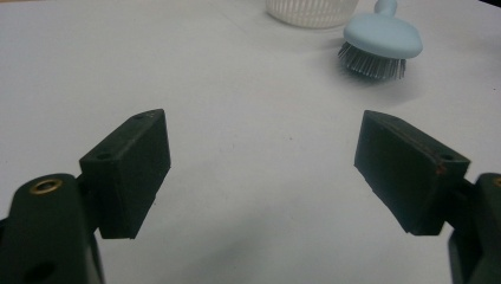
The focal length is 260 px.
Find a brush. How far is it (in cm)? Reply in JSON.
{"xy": [383, 39], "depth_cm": 21.9}
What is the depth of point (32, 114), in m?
0.18
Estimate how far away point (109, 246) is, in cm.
12.1
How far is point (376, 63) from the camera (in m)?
0.24
